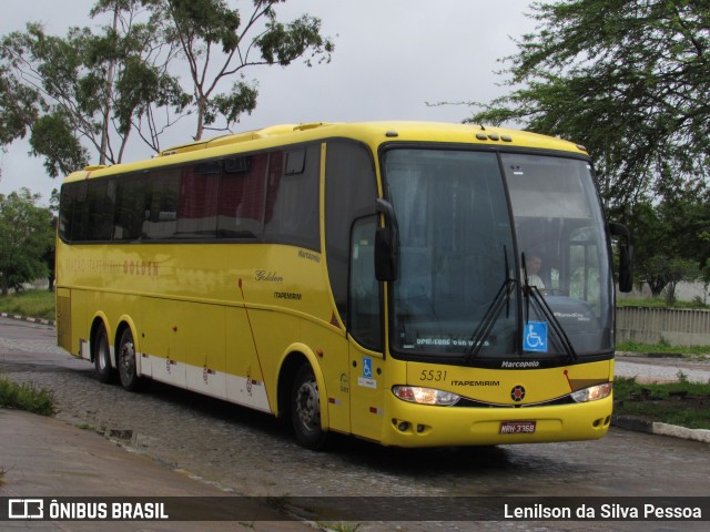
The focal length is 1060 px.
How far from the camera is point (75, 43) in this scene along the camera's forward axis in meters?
46.8

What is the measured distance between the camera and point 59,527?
6281 millimetres

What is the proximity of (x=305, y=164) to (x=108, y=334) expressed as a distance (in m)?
7.23

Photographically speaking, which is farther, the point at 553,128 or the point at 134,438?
the point at 553,128

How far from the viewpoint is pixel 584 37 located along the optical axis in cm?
1587

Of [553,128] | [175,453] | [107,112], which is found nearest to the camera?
[175,453]

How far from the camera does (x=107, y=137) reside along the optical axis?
46.4m

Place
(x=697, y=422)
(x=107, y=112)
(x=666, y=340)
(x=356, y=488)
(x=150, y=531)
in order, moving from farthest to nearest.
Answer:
(x=107, y=112)
(x=666, y=340)
(x=697, y=422)
(x=356, y=488)
(x=150, y=531)

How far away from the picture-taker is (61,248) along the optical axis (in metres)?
20.0

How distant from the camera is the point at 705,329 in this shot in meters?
35.2

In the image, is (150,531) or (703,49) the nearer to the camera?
(150,531)

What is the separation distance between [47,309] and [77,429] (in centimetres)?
3511

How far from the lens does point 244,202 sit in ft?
42.7

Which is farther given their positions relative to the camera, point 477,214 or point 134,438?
point 134,438

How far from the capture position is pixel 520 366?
9.80m

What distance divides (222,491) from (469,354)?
2.53 m

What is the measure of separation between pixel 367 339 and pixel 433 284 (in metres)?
0.85

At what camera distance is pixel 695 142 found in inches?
596

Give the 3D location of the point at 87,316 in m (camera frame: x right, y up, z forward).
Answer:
(-4.73, -0.89, 18.69)

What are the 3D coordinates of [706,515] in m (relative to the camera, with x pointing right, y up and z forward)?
(2.81, -2.00, 8.48)

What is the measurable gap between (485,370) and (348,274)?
5.75 feet

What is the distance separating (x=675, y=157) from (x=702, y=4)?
2.41m

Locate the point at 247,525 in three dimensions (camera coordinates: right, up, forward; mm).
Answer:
(-737, -1792, 7293)
